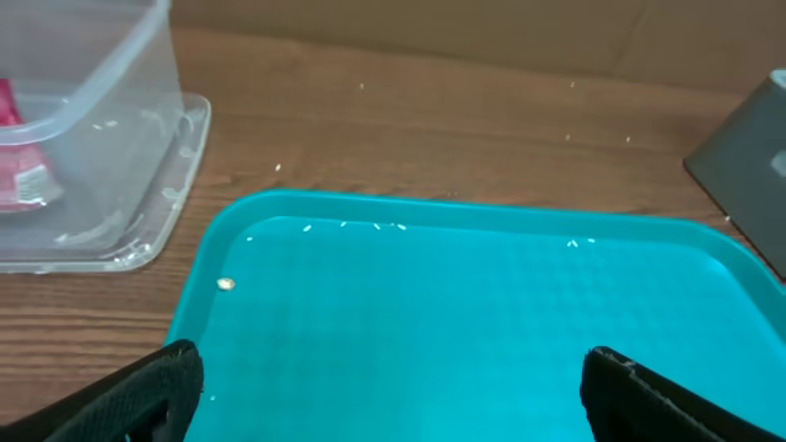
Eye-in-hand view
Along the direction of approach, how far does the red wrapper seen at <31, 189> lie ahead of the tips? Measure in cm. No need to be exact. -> 12 centimetres
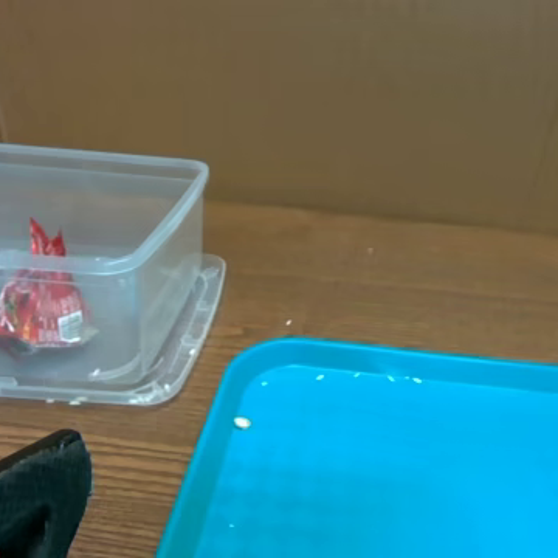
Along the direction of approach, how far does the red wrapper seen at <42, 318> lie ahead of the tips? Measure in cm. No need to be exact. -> 18 centimetres
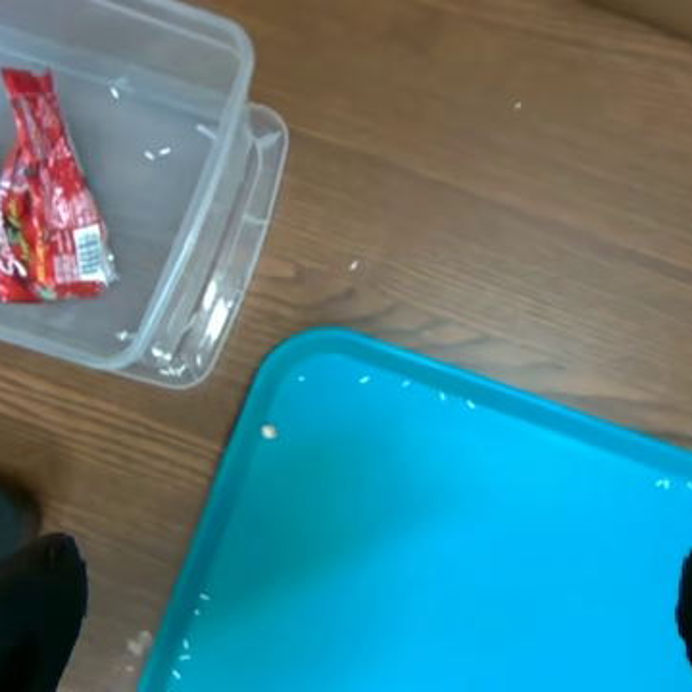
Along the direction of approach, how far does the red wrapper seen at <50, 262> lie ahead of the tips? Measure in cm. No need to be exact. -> 29 centimetres
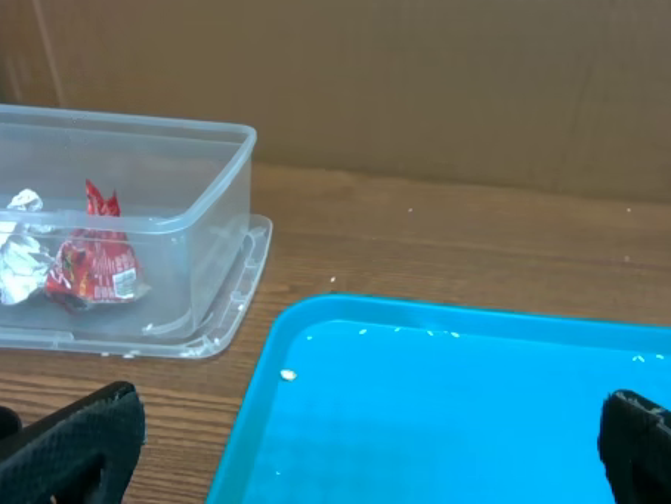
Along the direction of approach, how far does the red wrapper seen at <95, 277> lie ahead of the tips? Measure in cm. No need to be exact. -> 18 centimetres
